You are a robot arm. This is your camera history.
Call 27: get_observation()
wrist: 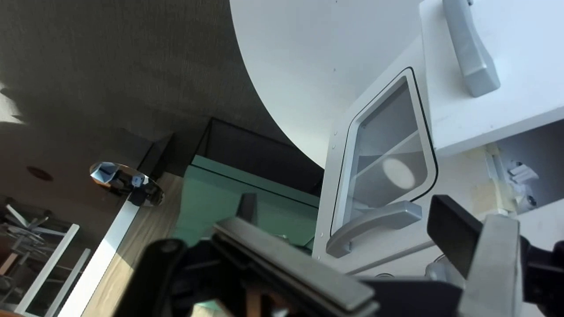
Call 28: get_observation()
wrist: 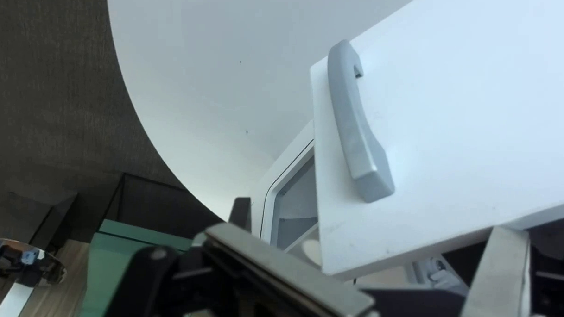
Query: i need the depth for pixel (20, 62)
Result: Measured from the camera, pixel (20, 62) is 128 cm away.
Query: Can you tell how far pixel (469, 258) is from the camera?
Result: The distance between the lens and pixel (469, 258) is 13 cm.
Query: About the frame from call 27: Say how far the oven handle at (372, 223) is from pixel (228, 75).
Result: Measured point to point, the oven handle at (372, 223) and pixel (228, 75) are 140 cm apart.
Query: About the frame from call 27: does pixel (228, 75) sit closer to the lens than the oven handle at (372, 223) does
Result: no
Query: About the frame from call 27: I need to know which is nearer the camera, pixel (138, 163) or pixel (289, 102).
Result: Of the two, pixel (138, 163) and pixel (289, 102), the one nearest the camera is pixel (289, 102).
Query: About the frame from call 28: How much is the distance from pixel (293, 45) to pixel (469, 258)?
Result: A string stretched from pixel (293, 45) to pixel (469, 258) would measure 36 cm.
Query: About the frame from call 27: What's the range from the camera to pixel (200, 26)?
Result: Pixel (200, 26) has a depth from the camera of 139 cm.
